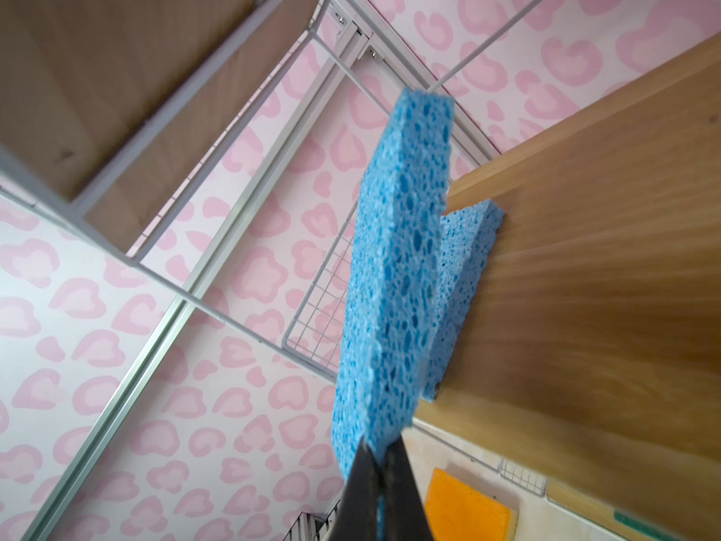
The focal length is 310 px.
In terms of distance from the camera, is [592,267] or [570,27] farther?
[570,27]

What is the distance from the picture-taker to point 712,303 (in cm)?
8.8

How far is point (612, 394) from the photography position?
97 millimetres

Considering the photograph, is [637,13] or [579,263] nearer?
[579,263]

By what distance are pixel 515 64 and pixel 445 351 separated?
35.1 cm

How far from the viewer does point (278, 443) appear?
601 mm

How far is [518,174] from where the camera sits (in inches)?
8.11

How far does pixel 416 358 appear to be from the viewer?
8.2 centimetres

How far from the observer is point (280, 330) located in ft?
1.81

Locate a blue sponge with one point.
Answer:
[393, 281]

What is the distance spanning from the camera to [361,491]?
69 millimetres

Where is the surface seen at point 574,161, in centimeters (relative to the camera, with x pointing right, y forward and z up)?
(12.0, 16.8, 5.7)

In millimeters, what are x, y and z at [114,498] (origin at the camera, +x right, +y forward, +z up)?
(-413, 550, -361)

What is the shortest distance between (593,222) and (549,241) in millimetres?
20

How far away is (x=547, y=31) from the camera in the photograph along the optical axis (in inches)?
11.71

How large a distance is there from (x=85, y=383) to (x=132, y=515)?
24.8cm

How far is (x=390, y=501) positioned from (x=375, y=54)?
0.52 metres

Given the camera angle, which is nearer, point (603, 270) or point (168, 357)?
point (603, 270)
